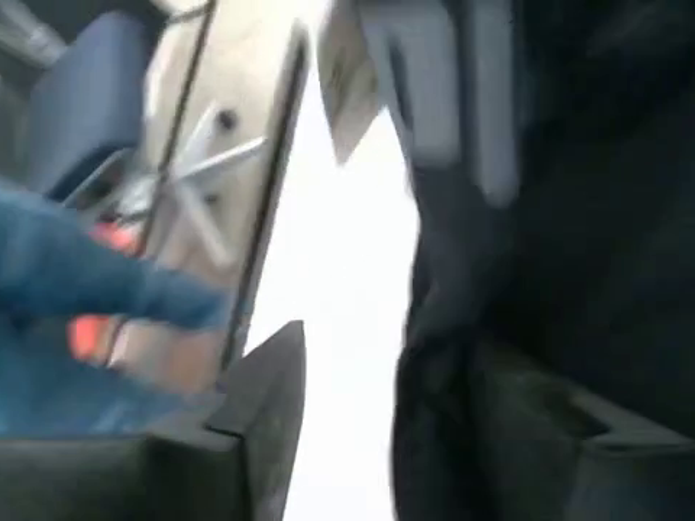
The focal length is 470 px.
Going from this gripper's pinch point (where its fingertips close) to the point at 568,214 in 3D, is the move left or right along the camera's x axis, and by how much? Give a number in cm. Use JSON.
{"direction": "right", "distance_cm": 4.1}

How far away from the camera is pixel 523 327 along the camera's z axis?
104 millimetres

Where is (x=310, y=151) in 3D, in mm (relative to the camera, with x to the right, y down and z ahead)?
(-13, -39, 166)

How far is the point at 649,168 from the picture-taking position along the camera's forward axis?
0.101 meters

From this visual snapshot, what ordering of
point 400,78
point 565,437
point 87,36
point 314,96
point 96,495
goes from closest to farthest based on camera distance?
point 96,495
point 565,437
point 400,78
point 314,96
point 87,36

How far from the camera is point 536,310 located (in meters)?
0.104

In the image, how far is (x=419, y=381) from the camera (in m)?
0.100

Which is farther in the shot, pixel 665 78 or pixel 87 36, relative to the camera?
pixel 87 36

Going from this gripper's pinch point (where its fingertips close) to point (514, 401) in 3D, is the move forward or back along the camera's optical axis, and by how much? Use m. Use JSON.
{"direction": "back", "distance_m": 0.033}

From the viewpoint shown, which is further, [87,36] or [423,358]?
[87,36]

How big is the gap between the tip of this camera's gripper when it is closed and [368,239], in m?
0.040

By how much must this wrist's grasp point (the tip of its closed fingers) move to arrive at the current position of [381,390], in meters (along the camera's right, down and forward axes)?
(0.001, 0.015, 0.014)

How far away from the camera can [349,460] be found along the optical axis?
12.2cm

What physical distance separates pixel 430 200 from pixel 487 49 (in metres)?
0.029

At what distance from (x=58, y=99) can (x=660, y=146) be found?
4.429ft

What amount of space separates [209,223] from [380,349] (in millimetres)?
1349

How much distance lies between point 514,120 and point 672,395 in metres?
0.060

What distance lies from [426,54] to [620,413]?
6.7cm

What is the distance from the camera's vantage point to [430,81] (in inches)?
3.47

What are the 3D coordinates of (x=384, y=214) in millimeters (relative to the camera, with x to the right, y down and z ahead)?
(11, -13, 139)

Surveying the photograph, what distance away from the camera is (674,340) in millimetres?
91

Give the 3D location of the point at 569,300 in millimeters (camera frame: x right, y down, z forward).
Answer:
(48, 9, 102)

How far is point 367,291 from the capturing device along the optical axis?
135mm

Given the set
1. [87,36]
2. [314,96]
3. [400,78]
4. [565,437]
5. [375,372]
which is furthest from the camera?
[87,36]

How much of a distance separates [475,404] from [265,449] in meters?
0.043

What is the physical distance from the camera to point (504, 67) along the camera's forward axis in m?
0.088

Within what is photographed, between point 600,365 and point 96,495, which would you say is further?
point 600,365
